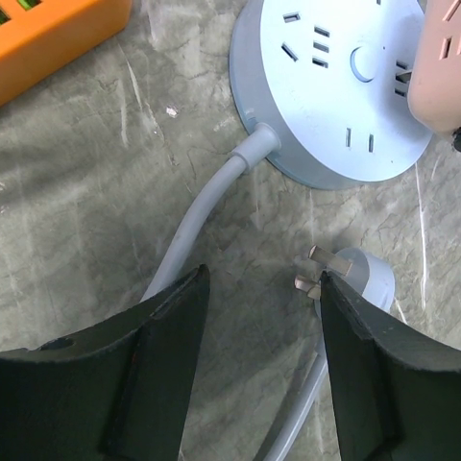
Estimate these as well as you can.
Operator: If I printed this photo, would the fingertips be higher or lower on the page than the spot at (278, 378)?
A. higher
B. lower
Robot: A. higher
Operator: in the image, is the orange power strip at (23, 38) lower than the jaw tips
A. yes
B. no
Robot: B. no
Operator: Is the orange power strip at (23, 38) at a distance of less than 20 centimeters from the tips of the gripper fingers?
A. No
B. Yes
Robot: B. Yes
